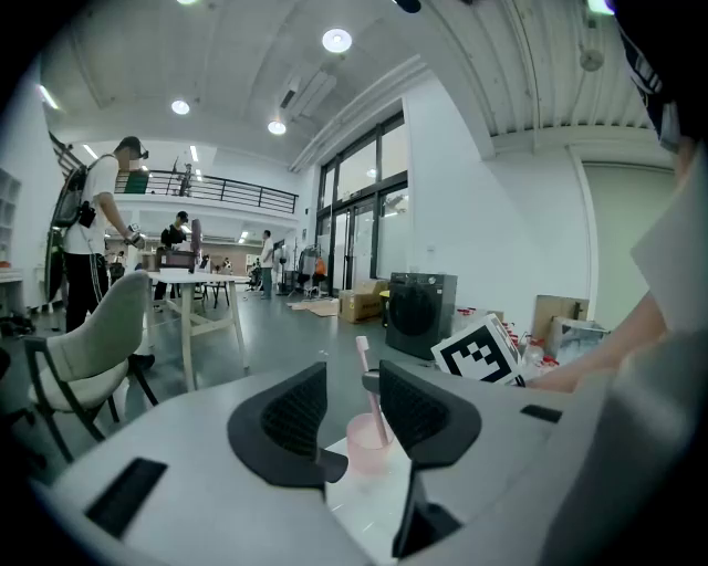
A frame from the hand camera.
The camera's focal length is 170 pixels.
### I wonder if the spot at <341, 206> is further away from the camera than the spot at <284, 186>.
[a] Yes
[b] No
b

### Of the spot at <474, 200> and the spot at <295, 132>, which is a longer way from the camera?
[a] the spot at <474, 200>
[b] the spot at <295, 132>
b

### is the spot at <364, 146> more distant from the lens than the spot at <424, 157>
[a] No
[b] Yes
b

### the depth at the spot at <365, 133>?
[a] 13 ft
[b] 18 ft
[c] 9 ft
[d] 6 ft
a

